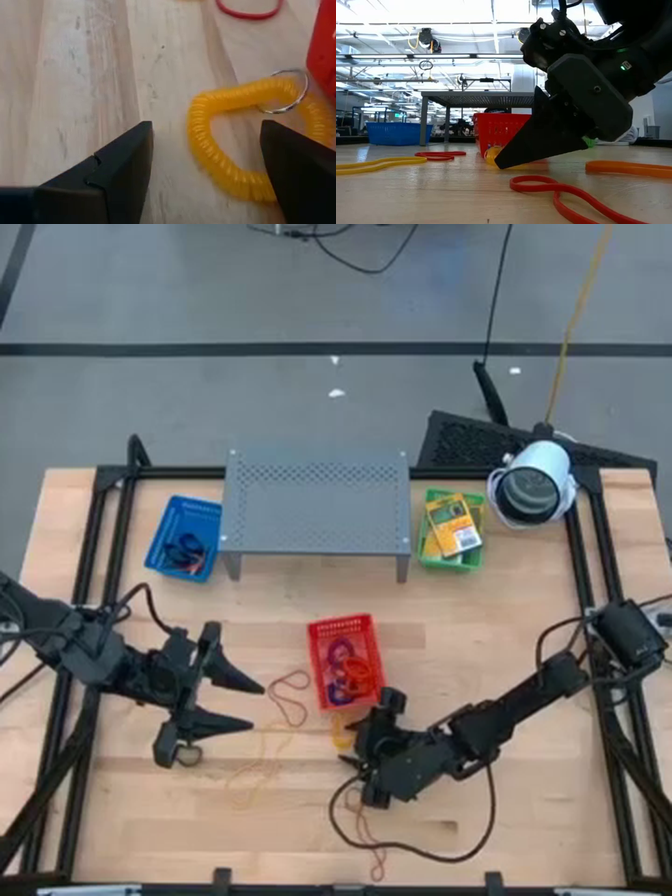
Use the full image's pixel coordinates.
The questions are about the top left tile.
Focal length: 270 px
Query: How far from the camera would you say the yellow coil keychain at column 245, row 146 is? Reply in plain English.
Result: 10 centimeters or so.
